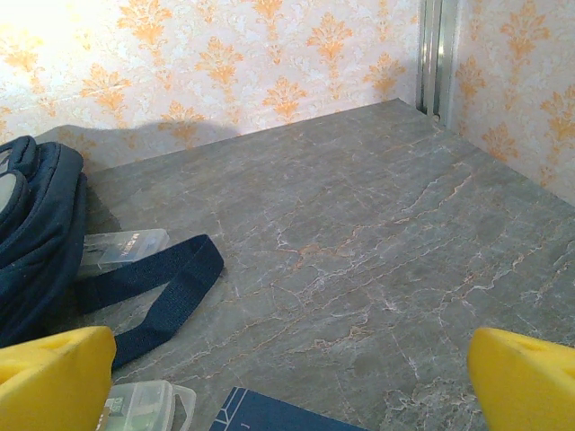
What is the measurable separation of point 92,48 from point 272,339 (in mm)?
391

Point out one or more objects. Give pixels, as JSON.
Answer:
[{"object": "clear plastic case", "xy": [145, 405]}, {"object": "clear packet", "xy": [127, 247]}]

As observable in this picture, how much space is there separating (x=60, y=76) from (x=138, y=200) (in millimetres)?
181

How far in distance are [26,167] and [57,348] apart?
31.3 centimetres

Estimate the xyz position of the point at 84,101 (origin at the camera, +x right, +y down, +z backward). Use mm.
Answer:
(-255, -136, -428)

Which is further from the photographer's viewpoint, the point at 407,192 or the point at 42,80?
the point at 42,80

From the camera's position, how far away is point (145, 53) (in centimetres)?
41.5

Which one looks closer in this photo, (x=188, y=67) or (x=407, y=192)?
(x=407, y=192)

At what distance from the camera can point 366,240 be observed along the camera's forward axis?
0.276 m

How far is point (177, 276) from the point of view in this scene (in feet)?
0.775

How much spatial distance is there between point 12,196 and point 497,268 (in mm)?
334

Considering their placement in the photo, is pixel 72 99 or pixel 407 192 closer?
pixel 407 192

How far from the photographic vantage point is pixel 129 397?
0.596ft

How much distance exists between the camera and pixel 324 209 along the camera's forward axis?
1.039 ft

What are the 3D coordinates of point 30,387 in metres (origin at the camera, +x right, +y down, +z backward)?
(-0.049, 0.033, -0.065)

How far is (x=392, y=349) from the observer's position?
0.653 feet

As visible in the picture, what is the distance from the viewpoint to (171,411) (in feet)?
0.582

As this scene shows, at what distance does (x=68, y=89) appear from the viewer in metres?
0.417
